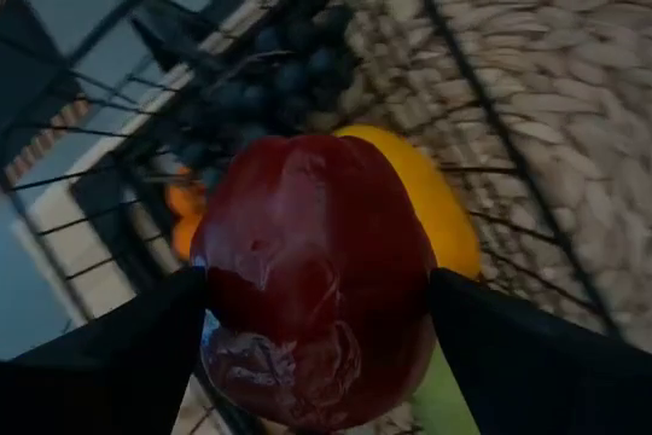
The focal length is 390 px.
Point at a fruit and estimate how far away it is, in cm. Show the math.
Pixel: (440, 212)
Opposite edges: (365, 125), (480, 270)
Apparent size = √((480 - 365)² + (270 - 125)²) = 185 px
True size ≈ 10.9 cm
Depth = focal length · true size / apparent size = 390 · 10.9 / 185 = 23.0 cm
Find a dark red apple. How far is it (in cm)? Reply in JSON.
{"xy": [312, 248], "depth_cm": 8.8}
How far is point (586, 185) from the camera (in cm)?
23.6
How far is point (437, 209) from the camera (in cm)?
21.3
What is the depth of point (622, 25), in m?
0.214
